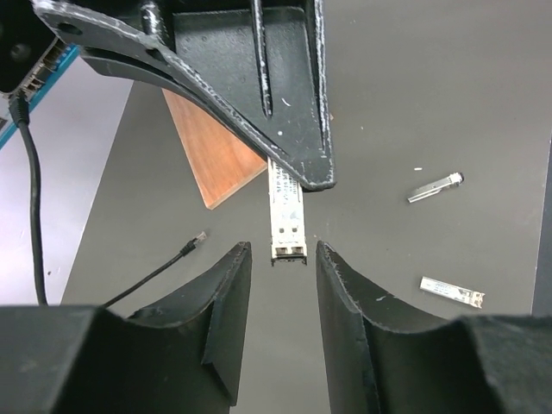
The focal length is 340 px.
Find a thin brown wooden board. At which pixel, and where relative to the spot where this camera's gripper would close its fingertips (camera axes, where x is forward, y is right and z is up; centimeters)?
[220,159], offset (36.5, -9.2, 9.3)

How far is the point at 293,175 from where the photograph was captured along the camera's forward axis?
13.6cm

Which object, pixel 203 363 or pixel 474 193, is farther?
pixel 474 193

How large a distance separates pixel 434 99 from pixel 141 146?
0.503 metres

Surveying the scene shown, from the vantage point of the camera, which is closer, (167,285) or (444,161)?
(444,161)

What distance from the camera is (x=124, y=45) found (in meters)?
0.127

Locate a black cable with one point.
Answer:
[34, 198]

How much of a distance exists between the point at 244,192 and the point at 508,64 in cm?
35.3

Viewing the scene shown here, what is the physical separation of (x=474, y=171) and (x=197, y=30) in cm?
32.8

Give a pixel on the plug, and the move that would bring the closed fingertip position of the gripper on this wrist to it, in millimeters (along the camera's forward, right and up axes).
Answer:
[187, 247], offset (329, -133, -38)

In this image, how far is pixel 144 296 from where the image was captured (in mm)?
531

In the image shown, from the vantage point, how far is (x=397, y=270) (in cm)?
36.5

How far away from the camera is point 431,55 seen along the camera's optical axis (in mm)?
409

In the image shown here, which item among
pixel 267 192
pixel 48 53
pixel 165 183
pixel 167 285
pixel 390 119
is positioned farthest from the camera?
pixel 165 183

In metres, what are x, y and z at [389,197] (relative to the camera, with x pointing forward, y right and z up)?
(0.390, 0.126, 0.012)

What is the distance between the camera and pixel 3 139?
306mm

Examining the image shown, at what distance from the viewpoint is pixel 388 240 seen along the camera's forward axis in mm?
378

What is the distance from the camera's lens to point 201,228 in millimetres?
510

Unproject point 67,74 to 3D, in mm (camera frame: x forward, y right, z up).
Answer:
(596, -381, 238)

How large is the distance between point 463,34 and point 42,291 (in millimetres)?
515
